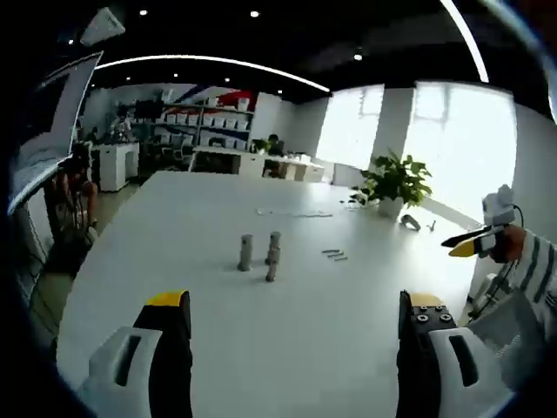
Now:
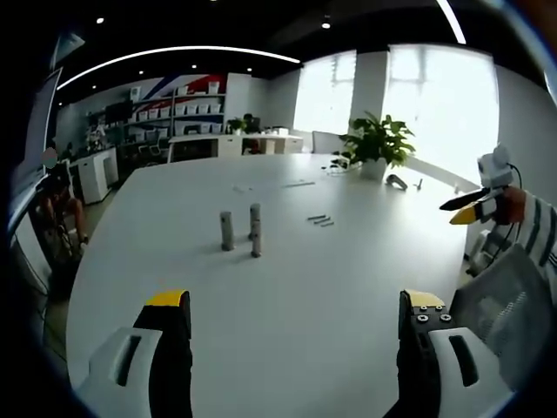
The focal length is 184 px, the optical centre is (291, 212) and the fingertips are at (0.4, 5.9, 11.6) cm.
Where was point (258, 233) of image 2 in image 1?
[276, 260]
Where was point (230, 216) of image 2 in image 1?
[250, 239]
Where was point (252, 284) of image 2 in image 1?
[264, 306]
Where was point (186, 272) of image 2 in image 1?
[197, 283]
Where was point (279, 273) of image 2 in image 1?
[291, 299]
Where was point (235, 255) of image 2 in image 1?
[249, 276]
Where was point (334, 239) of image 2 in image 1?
[346, 274]
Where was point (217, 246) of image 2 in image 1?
[232, 264]
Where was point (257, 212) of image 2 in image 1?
[276, 240]
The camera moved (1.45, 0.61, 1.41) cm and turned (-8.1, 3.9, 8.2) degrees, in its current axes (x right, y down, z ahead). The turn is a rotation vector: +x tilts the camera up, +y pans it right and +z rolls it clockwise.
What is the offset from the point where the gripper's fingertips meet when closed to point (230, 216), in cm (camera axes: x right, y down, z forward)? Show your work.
Match in image 1: (250, 239)
Lens distortion: too large to triangulate
Depth ≈ 27.7 cm
Right of the camera ≈ -9.6 cm
Down from the camera ≈ 0.6 cm
From the fingertips = (right, down, depth) - fingertips = (-9.6, 0.6, 27.7) - (0.4, 5.9, 11.6) = (-10.0, -5.3, 16.1) cm
Between the fingers? no
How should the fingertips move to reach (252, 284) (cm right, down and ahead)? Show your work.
Match in image 1: (264, 306)
Lens distortion: too large to triangulate
Depth ≈ 24.0 cm
Right of the camera ≈ -5.4 cm
Down from the camera ≈ 10.0 cm
From the fingertips = (right, down, depth) - fingertips = (-5.4, 10.0, 24.0) - (0.4, 5.9, 11.6) = (-5.8, 4.1, 12.4) cm
Between the fingers? no
